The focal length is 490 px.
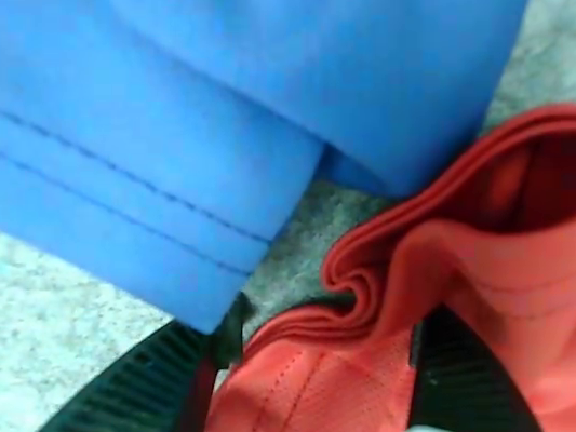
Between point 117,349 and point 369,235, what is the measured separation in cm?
6.9

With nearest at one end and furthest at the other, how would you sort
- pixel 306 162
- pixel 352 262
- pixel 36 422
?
pixel 306 162 < pixel 352 262 < pixel 36 422

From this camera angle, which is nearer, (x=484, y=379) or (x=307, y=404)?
(x=484, y=379)

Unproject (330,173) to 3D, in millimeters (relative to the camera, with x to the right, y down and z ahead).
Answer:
(8, -8, 93)

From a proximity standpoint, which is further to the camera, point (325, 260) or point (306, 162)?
point (325, 260)

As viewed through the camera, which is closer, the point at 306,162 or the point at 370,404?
the point at 306,162

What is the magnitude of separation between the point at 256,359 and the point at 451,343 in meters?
0.044

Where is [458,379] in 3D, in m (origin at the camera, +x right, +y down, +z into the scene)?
(0.031, 0.030, 0.092)

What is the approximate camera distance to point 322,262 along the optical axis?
10.6 centimetres

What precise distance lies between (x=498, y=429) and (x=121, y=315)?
81 mm

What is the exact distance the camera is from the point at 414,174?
0.089m

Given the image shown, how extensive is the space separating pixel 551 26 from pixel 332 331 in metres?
0.073

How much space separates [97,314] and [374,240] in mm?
67

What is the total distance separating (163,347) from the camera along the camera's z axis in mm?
101

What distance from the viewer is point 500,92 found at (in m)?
0.094

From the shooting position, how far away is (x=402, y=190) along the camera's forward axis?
91mm

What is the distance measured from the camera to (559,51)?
0.091 meters

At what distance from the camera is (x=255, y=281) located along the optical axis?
0.373 ft

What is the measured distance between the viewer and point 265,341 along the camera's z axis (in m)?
0.115

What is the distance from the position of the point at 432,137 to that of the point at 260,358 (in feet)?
0.211

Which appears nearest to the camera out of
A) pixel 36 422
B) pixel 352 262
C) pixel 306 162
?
pixel 306 162

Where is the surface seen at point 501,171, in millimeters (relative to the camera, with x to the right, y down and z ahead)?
(38, -8, 91)

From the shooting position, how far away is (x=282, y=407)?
0.121 m
